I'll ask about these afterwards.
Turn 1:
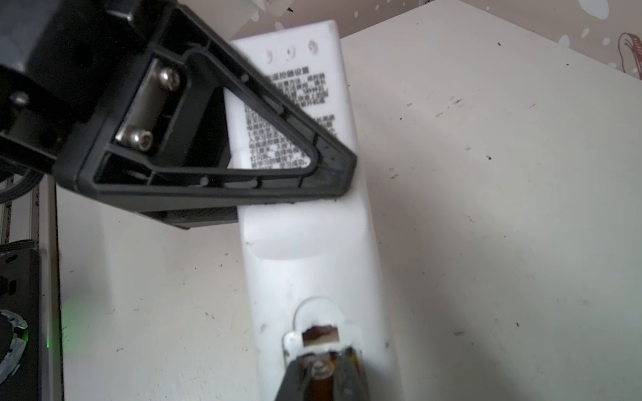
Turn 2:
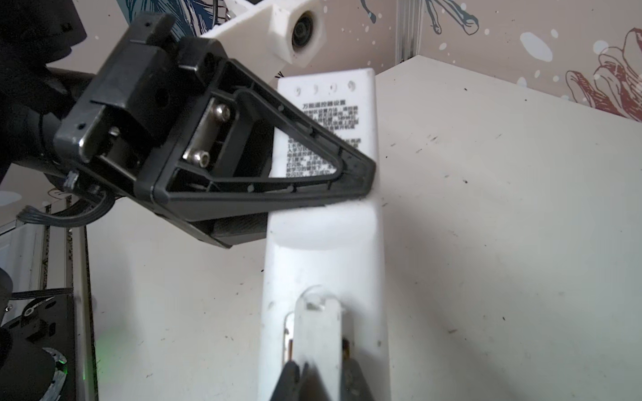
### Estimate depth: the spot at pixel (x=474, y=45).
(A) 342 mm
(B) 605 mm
B

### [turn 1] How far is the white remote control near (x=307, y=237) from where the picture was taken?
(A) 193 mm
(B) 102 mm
B

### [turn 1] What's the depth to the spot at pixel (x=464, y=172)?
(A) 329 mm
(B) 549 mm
A

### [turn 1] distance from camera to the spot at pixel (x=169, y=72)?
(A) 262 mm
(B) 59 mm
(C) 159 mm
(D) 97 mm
D

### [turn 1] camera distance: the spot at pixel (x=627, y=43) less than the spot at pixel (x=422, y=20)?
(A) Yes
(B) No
A

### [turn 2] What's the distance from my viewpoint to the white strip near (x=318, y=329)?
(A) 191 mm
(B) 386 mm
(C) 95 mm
C

